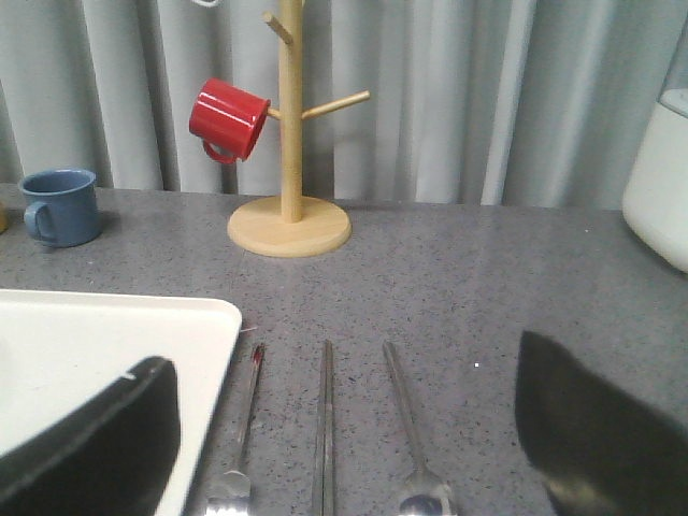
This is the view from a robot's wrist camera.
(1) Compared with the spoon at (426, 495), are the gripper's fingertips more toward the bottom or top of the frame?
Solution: top
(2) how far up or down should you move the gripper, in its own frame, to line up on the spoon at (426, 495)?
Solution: down by 19.2 centimeters
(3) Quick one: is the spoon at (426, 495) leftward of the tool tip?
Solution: no
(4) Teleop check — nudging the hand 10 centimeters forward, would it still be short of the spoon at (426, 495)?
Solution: yes
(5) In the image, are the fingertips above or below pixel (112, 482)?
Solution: above
